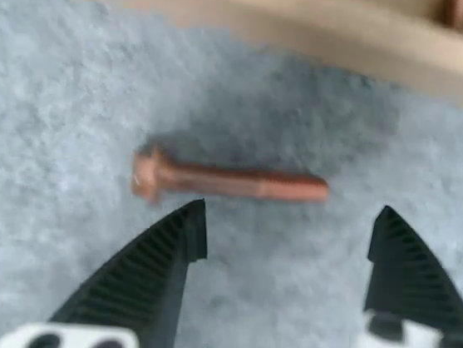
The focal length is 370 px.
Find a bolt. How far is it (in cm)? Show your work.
Location: (230, 181)
Edge pixels: (133, 174), (292, 173)
Size in pixels = sqrt((292 - 133)**2 + (174 - 173)**2) = 159 px
Actual size ~ 6.1 cm
Depth = focal length * actual size / size in pixels = 370 * 6.1 / 159 = 14.2 cm
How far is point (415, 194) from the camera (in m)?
0.164
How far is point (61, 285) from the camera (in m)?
0.143
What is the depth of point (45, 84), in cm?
12.6
